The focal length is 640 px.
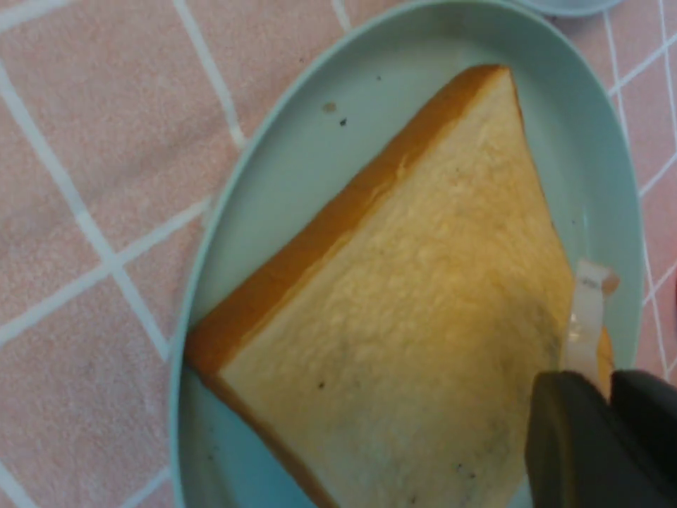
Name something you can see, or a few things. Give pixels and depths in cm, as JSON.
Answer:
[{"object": "empty plate", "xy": [269, 177], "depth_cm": 16.0}]

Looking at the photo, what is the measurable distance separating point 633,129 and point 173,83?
220mm

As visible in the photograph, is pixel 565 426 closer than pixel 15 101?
Yes

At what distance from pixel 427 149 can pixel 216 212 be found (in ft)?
0.198

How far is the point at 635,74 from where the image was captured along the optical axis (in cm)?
28.4

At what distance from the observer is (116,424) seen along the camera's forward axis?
0.483ft

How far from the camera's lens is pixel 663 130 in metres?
0.306

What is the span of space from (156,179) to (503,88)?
102 millimetres

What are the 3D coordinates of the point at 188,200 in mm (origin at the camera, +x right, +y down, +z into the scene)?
(-36, -13, 154)

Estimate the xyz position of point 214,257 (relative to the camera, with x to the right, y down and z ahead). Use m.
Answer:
(-0.029, 0.001, 0.150)

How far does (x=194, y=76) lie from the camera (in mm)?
153

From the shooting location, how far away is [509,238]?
0.193m

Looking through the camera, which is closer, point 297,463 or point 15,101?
point 15,101

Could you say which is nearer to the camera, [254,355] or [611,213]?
[254,355]

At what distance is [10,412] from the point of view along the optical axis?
13.3 cm

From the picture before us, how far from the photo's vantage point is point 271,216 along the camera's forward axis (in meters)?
0.163

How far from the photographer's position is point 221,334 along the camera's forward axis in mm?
143

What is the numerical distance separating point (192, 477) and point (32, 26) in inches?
4.10
